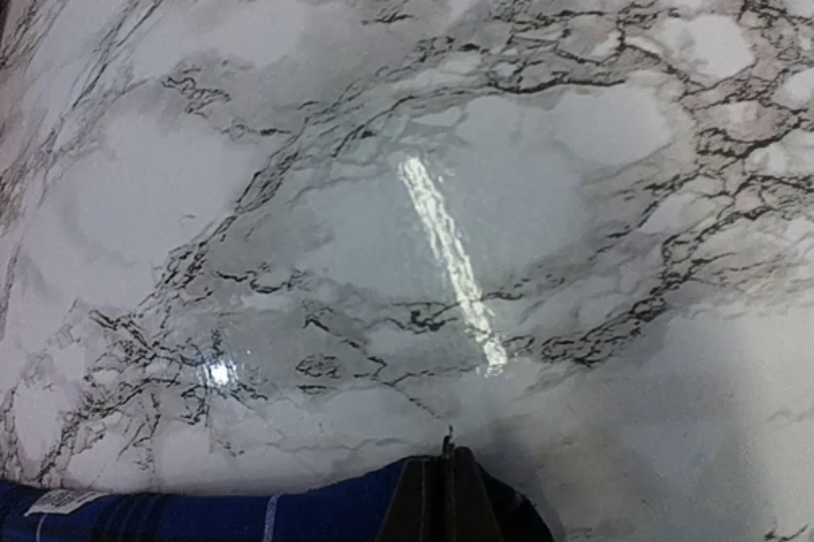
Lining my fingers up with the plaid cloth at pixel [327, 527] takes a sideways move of 2.3 cm to the left.
